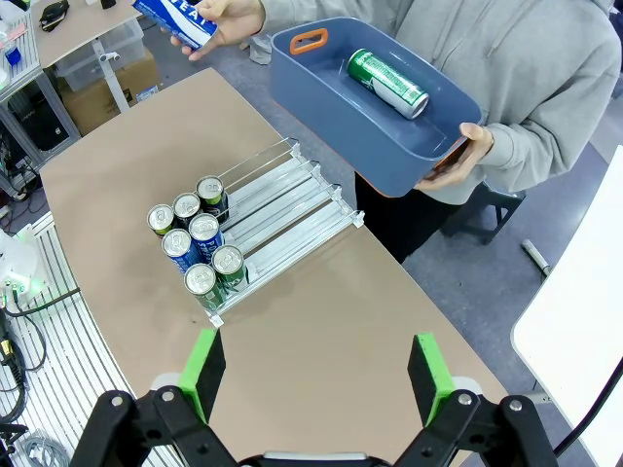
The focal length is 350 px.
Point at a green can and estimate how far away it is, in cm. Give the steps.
Location: (228, 260)
Edge pixels: (217, 275), (244, 261)
Size in the image = √((244 - 217)² + (275 - 261)²) = 30 px
Real size ≈ 5.0 cm
Depth = focal length · real size / size in the image = 350 · 5.0 / 30 = 58.3 cm
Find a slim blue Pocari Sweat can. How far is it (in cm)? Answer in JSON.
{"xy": [178, 17], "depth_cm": 40.1}
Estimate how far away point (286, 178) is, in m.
0.786
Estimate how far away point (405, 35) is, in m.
0.572
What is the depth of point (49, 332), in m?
0.717
